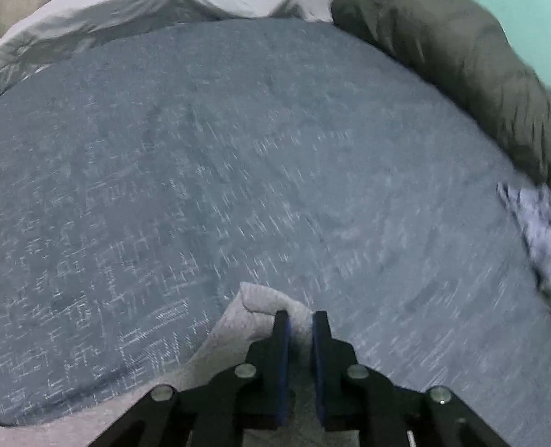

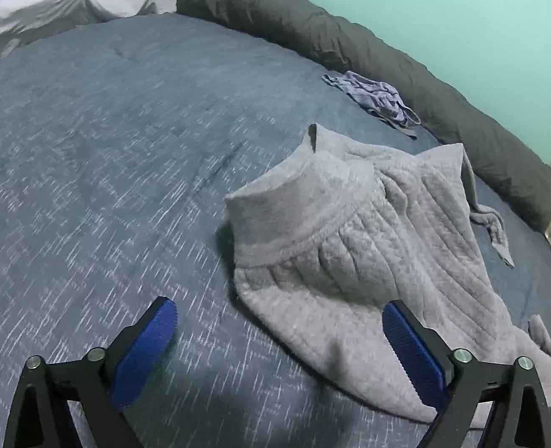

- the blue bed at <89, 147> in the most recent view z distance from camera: 7.2 inches
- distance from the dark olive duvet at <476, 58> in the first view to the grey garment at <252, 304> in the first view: 21.6 inches
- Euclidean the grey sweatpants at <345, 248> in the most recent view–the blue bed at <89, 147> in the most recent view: 8.9 inches
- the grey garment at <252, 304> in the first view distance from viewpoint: 6.1 inches
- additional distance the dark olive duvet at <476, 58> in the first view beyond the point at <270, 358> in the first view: 9.6 inches
